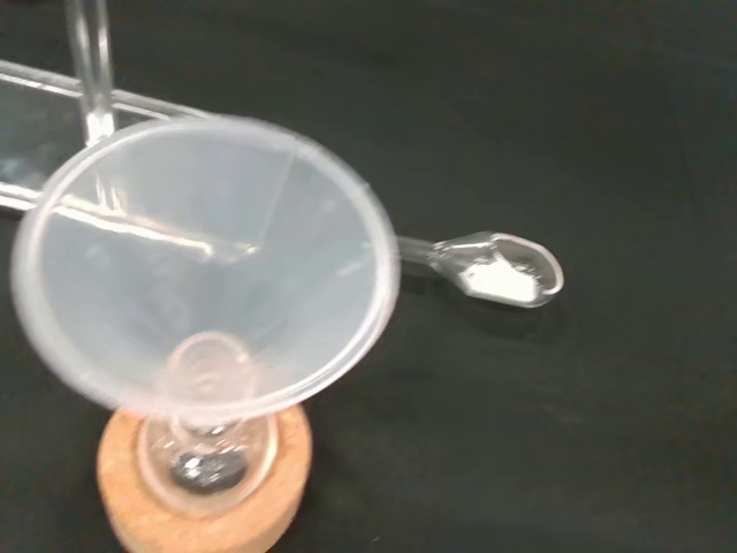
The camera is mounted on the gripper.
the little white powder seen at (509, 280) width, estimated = 1.9 centimeters.
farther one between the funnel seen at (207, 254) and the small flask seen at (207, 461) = The small flask.
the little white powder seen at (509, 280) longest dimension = 4.1 centimeters.
